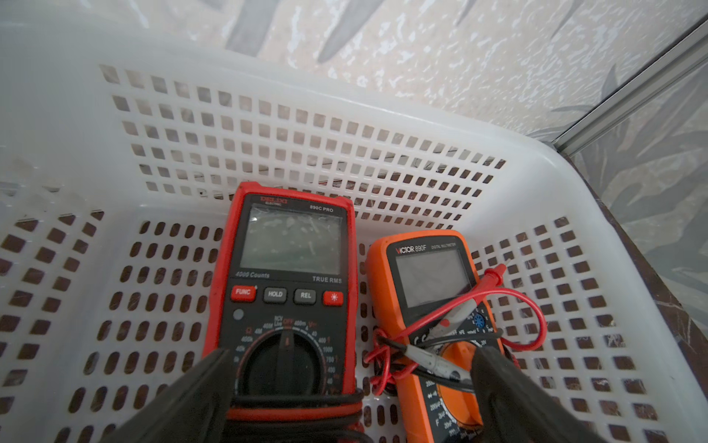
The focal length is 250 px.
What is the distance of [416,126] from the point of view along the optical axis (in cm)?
15.8

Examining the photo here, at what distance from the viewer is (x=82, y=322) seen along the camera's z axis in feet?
0.468

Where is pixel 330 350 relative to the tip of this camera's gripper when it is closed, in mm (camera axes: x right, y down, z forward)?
(-11, 12, 31)

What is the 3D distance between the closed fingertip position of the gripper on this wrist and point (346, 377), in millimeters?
36

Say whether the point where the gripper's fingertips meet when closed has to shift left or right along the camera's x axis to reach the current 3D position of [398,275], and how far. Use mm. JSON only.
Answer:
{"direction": "right", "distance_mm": 31}

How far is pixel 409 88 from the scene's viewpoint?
0.779 ft

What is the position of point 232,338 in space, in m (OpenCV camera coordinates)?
(-0.057, 0.053, 0.118)

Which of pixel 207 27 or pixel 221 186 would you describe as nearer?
pixel 207 27

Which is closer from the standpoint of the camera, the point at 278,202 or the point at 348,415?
the point at 348,415

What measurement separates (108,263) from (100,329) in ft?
0.123

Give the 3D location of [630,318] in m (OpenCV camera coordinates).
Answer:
(0.157, 0.052, 0.139)

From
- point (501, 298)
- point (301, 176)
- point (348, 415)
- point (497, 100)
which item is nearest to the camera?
point (348, 415)

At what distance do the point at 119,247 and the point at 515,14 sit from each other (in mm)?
348

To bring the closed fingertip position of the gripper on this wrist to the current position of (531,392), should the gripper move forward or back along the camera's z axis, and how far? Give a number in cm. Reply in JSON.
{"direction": "back", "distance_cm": 2.6}

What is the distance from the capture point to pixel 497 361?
0.082 metres

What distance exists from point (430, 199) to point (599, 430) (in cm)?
16.1

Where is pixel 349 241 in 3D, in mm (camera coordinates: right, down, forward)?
(-2, 13, 160)

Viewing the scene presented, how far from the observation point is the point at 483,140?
16.9 cm

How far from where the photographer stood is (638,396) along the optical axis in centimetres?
12.9

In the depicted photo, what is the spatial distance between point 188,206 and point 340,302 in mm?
135

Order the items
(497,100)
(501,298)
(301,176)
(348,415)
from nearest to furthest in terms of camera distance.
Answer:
(348,415) < (301,176) < (501,298) < (497,100)

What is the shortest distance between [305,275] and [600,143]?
1.813ft

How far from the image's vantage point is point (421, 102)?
259 millimetres

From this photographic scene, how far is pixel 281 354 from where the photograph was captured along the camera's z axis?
116 millimetres

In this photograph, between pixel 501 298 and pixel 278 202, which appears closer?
pixel 278 202

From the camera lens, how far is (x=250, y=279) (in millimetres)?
132

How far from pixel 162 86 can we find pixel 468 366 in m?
0.226
